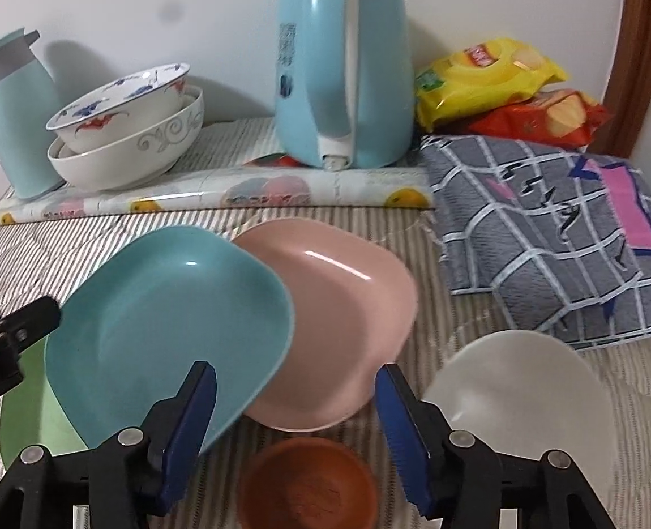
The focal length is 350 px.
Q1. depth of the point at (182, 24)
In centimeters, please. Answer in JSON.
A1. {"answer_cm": 33.7}

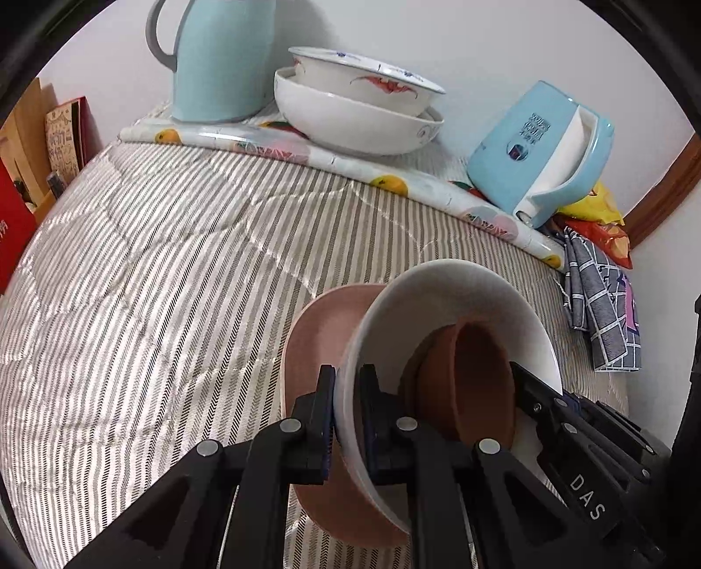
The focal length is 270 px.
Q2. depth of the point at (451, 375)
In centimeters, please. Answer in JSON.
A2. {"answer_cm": 8.9}

